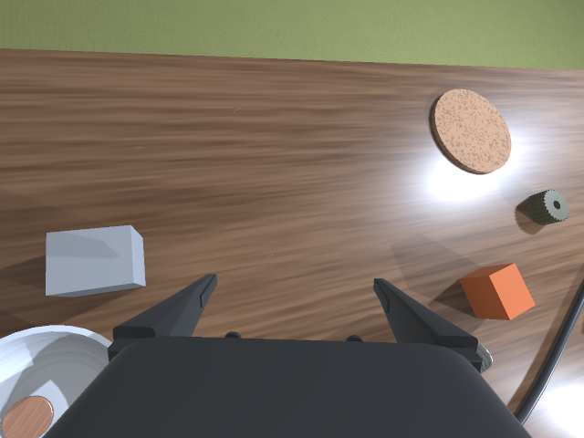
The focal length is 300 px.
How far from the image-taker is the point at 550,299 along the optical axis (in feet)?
0.93

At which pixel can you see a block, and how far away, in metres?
(94, 261), 0.160 metres

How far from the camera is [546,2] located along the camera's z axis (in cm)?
183.3

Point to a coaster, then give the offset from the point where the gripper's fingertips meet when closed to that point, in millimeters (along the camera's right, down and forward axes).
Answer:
(471, 130), offset (181, -122, 152)

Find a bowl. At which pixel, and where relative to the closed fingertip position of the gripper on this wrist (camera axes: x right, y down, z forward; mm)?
[49, 366], offset (-136, 50, 12)

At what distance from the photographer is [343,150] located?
0.26 meters

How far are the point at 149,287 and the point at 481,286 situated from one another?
0.25 m

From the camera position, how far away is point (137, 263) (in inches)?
6.94

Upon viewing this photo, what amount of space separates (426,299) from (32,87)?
0.33 meters

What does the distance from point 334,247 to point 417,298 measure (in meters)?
0.08

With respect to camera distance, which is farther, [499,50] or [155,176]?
[499,50]

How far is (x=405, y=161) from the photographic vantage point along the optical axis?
0.28 m

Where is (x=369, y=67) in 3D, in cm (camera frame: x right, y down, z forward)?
(7.6, -15.0, 29.8)

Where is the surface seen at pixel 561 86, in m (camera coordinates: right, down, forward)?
(0.338, -0.166, 0.378)

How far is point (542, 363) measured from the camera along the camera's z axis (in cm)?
26.1

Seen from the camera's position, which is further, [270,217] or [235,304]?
[270,217]

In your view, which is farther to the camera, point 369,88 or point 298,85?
point 369,88

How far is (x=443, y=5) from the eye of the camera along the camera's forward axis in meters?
1.55

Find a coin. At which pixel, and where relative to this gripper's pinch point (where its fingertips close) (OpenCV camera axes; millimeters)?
(28,418), offset (-139, 72, 2)

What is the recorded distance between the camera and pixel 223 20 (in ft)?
3.79

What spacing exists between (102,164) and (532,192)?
0.40 m

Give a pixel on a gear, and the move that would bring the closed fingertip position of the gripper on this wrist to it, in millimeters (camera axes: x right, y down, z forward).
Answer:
[547, 207], offset (243, -43, 133)
